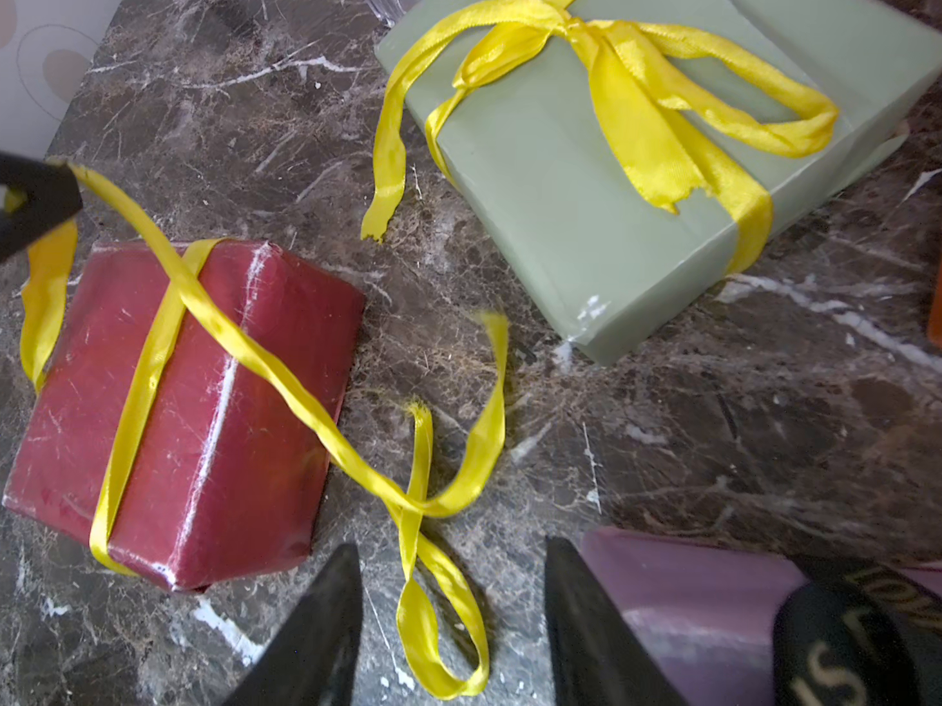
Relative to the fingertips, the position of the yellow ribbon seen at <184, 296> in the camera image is higher.
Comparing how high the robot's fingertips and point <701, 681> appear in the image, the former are higher.
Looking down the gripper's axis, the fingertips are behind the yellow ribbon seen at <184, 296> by 9.6 cm.
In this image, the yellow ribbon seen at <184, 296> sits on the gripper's left.
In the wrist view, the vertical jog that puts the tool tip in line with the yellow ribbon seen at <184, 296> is 1.6 cm up.
